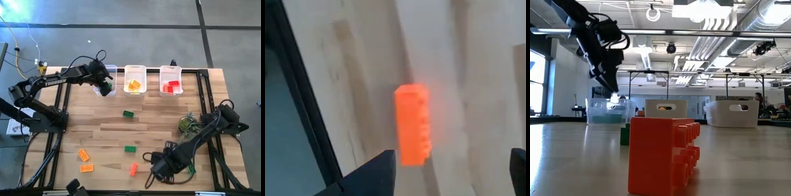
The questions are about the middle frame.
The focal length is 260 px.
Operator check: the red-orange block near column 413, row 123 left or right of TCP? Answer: left
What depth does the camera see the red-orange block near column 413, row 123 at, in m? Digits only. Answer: 0.206
